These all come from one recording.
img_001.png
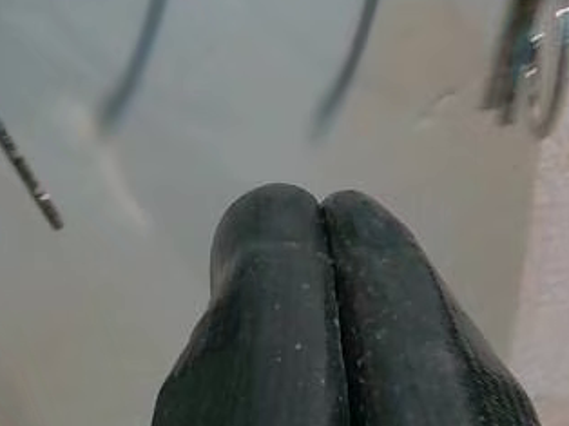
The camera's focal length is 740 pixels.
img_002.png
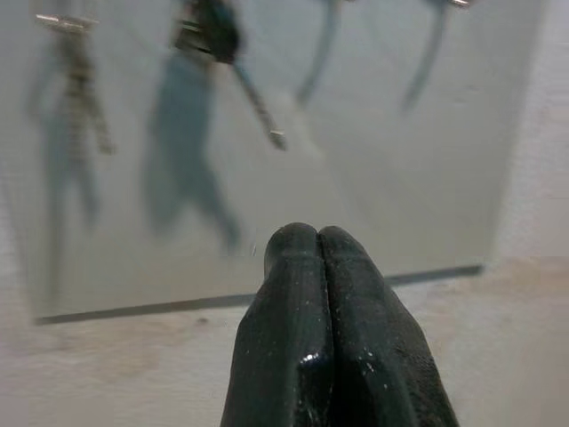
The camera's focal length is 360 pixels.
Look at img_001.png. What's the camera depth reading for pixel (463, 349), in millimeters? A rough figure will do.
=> 68
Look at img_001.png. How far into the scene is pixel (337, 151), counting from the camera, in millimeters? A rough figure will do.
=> 213
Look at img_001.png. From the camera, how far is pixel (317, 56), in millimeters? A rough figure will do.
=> 202
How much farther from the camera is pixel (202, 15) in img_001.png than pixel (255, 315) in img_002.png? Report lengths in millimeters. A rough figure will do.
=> 117
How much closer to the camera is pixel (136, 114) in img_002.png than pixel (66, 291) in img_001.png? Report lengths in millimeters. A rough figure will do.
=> 30
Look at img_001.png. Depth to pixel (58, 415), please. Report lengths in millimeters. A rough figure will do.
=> 204
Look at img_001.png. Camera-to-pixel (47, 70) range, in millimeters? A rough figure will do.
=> 175
